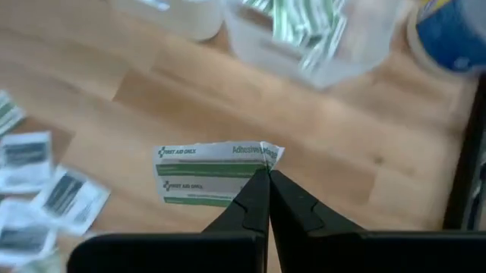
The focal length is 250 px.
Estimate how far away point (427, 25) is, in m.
0.256
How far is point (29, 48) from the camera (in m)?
0.248
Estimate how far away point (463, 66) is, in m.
0.258
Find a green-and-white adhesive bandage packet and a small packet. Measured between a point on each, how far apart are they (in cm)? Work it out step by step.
Green-and-white adhesive bandage packet: pixel (208, 178), depth ≈ 12.6 cm
Small packet: pixel (70, 201), depth ≈ 23.1 cm
Gap in the image plane ≈ 15.4 cm
Depth gap = 23.1 − 12.6 = 10.5 cm
Distance = √(gap in the image plane² + depth gap²) = √(15.4² + 10.5²) = 18.6 cm
